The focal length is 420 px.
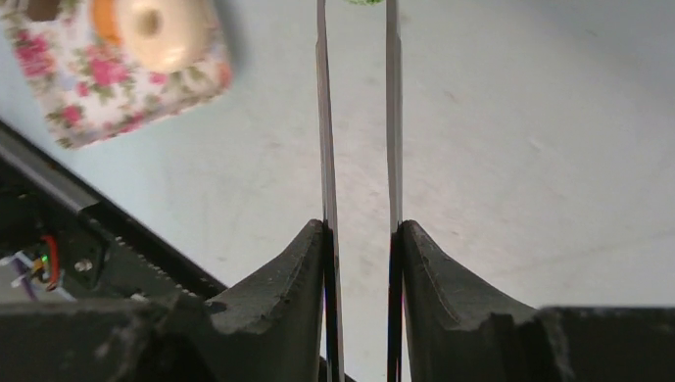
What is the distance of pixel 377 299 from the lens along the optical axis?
32.1cm

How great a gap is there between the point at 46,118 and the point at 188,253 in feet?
0.567

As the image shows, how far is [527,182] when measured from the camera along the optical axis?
0.810ft

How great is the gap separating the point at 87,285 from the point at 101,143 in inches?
6.44

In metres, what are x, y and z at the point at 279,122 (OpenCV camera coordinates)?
(-0.041, -0.049, 0.307)

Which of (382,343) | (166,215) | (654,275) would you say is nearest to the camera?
(654,275)

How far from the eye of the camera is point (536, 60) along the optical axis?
0.224 metres

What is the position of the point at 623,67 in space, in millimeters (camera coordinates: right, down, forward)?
(149, -65, 207)

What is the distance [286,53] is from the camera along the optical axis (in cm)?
28.6

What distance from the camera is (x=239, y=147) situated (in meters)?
0.330

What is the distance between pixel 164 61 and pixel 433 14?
18.0 cm

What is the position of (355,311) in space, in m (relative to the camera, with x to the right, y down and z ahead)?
(0.014, 0.095, 0.334)

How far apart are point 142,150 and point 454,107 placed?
27.0cm

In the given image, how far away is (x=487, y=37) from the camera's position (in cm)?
23.1

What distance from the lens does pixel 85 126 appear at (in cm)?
39.0

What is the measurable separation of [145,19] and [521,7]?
24.1 cm

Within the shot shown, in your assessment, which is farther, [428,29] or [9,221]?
[9,221]

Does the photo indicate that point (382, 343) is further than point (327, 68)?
Yes

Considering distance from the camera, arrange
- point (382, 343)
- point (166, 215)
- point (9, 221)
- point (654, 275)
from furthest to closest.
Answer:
point (9, 221)
point (166, 215)
point (382, 343)
point (654, 275)

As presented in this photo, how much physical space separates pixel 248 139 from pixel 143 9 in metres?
0.110

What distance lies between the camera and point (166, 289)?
1.375 ft

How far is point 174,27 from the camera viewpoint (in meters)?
0.278

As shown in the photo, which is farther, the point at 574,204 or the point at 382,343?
the point at 382,343
